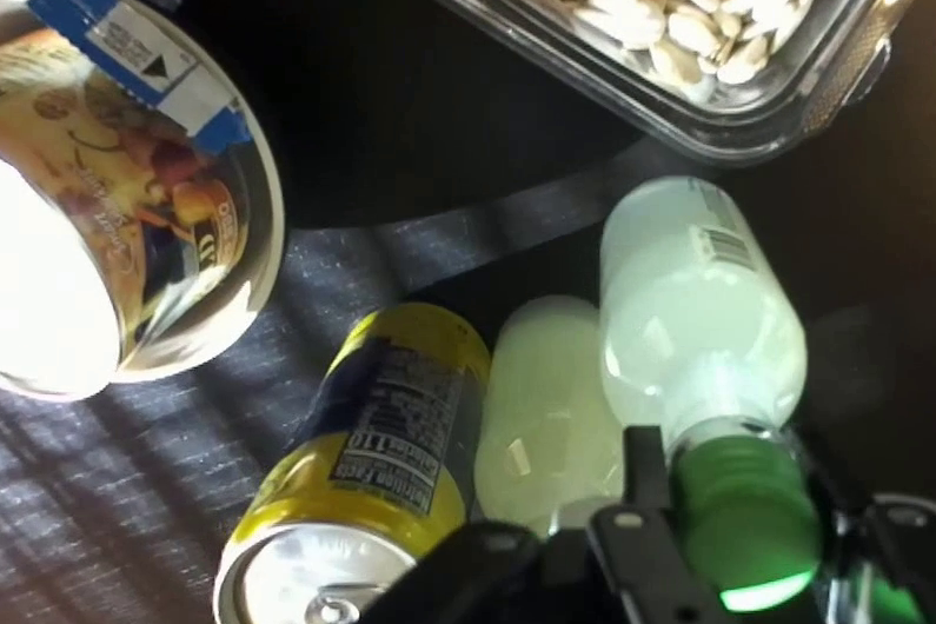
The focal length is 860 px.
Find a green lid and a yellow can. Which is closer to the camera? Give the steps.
Green lid: at (750, 530), depth ~ 14.3 cm
Yellow can: at (363, 500), depth ~ 20.2 cm
Compare the depths: 14.3 < 20.2
Answer: green lid
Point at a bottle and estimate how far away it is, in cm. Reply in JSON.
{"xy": [703, 336], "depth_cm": 18.7}
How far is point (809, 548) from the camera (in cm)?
14.5
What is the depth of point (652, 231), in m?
0.224
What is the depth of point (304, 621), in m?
0.207
